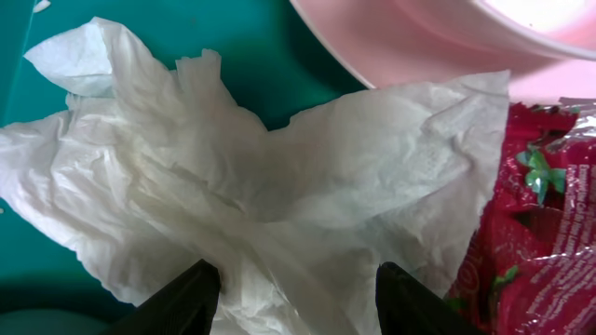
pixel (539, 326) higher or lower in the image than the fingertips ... Lower.
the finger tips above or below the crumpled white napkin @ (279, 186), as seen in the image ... Below.
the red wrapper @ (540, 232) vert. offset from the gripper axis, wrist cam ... Up: 2.7 cm.
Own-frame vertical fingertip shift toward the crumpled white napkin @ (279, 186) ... Up.
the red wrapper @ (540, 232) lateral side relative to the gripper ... Right.
